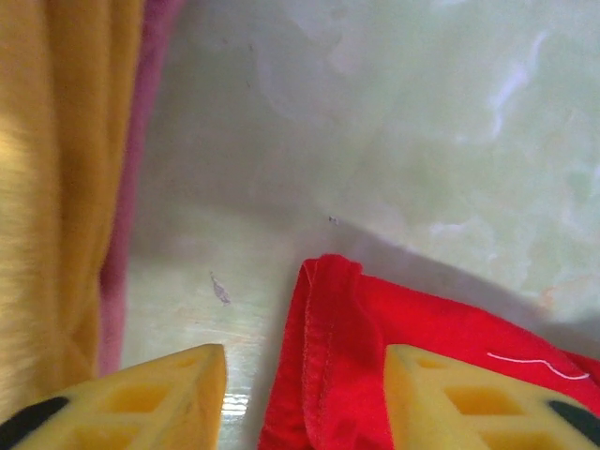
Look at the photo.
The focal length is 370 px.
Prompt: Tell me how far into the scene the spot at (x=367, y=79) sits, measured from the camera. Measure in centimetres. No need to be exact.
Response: About 12 cm

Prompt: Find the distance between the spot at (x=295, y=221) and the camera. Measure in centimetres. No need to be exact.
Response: About 12 cm

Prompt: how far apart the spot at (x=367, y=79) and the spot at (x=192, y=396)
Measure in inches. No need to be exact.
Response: About 4 in

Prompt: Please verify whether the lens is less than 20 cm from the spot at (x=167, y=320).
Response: Yep

